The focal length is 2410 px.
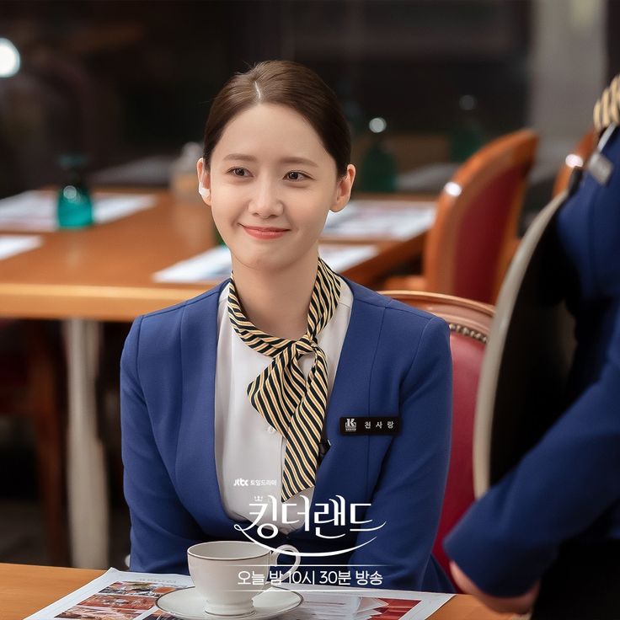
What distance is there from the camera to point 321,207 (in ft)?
7.61

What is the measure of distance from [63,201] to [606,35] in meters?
1.89

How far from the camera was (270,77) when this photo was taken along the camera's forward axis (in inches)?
92.8

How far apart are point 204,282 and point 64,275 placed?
0.43 m

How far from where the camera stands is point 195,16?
25.4 feet

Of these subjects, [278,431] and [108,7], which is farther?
[108,7]

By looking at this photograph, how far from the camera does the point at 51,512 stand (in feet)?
18.7

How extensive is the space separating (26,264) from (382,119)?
245 cm

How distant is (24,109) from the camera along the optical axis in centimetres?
793

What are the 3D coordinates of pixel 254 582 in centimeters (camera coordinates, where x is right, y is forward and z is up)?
(-5, 204, -23)

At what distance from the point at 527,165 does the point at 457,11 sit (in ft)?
5.36

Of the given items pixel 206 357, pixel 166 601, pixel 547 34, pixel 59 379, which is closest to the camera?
pixel 166 601

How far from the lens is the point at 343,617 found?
6.69ft

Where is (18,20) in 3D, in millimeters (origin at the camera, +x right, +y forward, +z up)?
(-952, 7875, 944)

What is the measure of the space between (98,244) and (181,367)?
3.46 m

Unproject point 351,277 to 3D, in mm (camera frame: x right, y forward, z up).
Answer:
(88, 5094, 68)

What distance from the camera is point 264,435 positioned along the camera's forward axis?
240cm

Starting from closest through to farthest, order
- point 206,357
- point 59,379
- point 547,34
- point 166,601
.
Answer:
point 166,601, point 206,357, point 59,379, point 547,34

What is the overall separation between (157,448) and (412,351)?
0.29m

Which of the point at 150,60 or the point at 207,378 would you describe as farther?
the point at 150,60

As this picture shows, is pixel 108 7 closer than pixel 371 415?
No

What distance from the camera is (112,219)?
6676 mm

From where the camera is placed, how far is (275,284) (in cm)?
241
